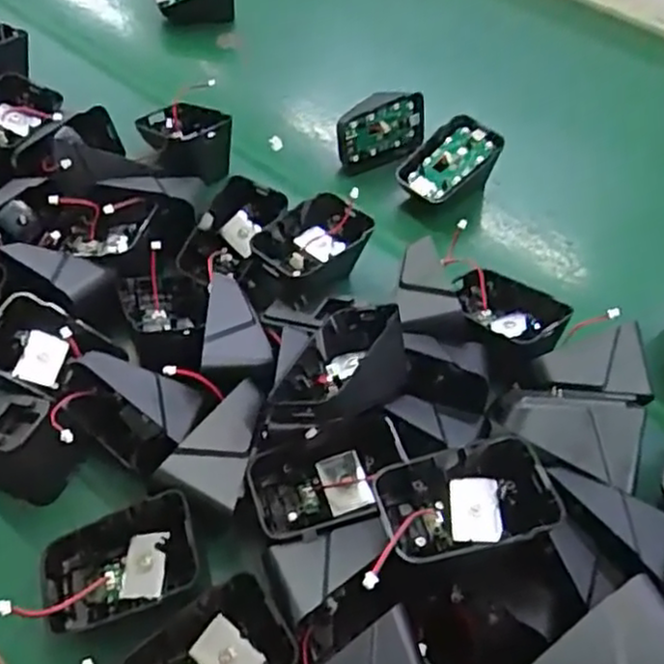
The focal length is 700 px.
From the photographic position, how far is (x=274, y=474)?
33.1 centimetres

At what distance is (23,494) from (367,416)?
0.172 meters

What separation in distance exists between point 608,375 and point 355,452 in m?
0.131

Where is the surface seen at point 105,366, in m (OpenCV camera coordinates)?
(-0.105, 0.016, 0.326)

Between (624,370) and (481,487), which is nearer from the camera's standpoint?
(481,487)

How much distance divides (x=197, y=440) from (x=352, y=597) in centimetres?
9.7

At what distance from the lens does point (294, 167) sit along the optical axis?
0.520 m

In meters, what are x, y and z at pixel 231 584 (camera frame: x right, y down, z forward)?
(-0.041, 0.101, 0.283)

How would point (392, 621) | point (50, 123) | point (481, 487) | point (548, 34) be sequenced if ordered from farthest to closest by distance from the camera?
point (548, 34) > point (50, 123) > point (481, 487) > point (392, 621)

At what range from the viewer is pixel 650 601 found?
0.255 metres

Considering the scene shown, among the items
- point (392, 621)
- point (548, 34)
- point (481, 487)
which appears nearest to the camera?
point (392, 621)

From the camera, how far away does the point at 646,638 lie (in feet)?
0.816

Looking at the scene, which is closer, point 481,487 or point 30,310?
point 481,487

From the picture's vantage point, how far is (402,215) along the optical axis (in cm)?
49.9

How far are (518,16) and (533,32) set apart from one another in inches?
0.87

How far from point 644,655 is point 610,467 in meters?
0.088

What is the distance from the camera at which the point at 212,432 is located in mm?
320

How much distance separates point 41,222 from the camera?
17.10 inches

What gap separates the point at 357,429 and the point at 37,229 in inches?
9.66

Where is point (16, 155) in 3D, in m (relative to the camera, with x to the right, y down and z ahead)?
(-0.199, -0.111, 0.444)

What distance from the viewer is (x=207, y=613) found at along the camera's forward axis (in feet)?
0.939

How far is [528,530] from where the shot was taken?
272 mm

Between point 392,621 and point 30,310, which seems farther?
point 30,310
